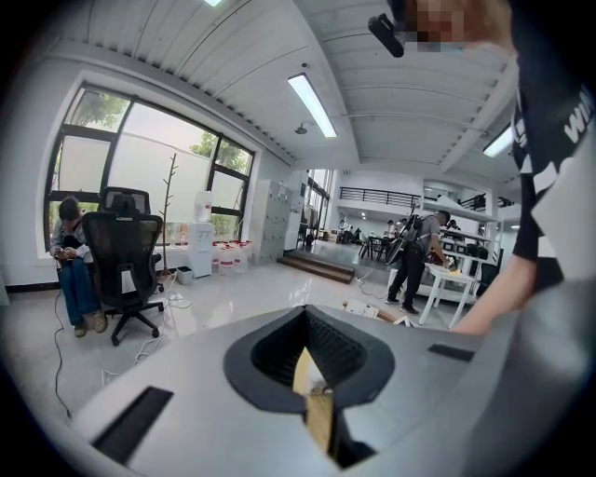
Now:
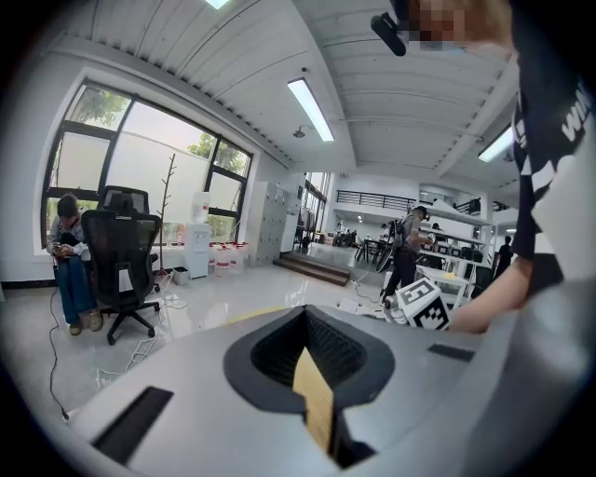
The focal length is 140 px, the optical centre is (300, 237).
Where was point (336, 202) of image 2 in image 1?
[339, 199]
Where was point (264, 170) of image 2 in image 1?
[267, 167]
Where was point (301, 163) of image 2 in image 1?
[303, 160]
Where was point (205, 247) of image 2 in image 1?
[208, 246]
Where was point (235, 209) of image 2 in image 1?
[238, 207]
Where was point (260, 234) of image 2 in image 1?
[263, 232]
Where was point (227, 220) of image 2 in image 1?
[230, 219]
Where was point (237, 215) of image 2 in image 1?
[240, 214]
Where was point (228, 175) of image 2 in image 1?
[230, 174]
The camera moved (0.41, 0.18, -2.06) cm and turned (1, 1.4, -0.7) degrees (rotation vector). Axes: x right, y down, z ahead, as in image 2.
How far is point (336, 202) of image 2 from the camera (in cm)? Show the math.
Same point in image 1: (339, 199)
Lens distortion: small
Without the rotation = (339, 199) rotated by (-1, -1.4, 0.7) degrees = (336, 202)
Shift in x = 336 - 336 = 0 px, too small to triangulate
Depth by eye ≈ 525.6 cm
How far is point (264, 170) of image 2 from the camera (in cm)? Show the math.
Same point in image 1: (267, 167)
Lens distortion: small
Without the rotation = (267, 167) rotated by (-1, -1.4, 0.7) degrees = (265, 169)
Shift in x = 265 - 264 = 1 px, too small to triangulate
Depth by eye ≈ 323.1 cm
